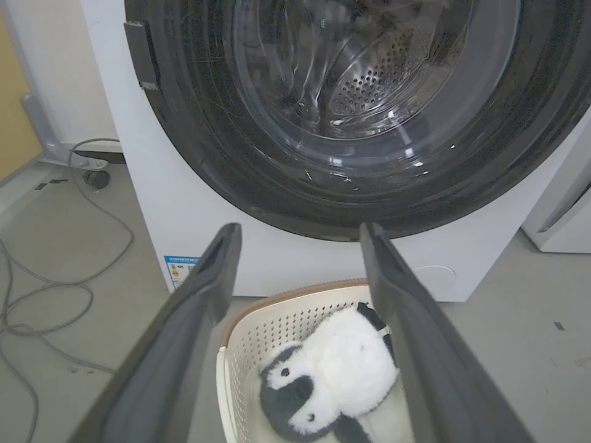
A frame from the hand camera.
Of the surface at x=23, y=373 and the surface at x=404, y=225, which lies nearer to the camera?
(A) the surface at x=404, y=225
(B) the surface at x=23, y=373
A
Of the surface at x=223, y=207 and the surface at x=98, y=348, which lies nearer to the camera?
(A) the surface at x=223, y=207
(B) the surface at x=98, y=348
A
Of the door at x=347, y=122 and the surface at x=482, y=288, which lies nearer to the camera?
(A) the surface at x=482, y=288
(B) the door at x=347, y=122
B
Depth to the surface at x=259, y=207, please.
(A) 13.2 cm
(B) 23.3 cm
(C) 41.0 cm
C
